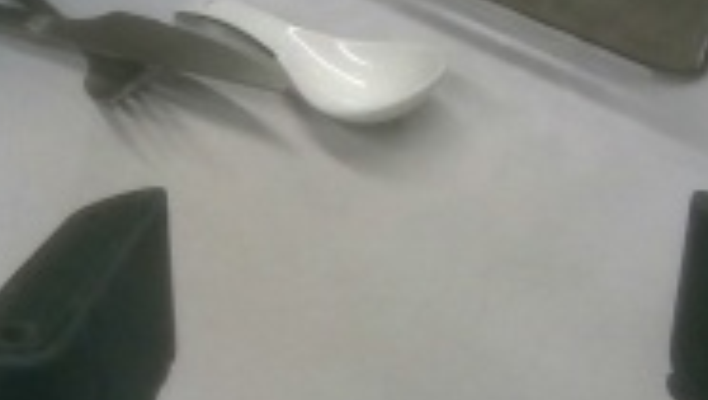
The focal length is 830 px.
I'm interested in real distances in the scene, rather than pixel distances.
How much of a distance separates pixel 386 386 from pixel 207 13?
0.17 metres

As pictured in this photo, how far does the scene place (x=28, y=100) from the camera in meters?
0.31

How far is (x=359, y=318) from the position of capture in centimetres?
22.4

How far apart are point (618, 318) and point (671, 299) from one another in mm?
16

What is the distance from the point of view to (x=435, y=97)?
282mm

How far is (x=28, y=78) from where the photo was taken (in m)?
0.32

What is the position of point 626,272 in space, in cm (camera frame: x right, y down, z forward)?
(7.3, 1.9, 22.4)

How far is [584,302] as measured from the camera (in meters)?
0.22

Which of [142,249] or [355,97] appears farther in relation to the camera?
[355,97]

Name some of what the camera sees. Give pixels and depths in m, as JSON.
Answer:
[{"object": "spoon", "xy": [344, 70], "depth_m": 0.281}]

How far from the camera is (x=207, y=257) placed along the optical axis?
0.24m

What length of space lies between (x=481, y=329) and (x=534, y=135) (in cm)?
7.6

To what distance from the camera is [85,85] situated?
30.9 centimetres

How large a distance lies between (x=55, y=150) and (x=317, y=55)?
9.7 centimetres

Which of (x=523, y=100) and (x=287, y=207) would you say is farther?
(x=523, y=100)

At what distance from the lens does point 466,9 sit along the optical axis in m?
0.32

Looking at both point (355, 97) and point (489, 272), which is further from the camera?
point (355, 97)

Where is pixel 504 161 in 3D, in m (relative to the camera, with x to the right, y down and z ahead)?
(0.047, -0.012, 0.257)
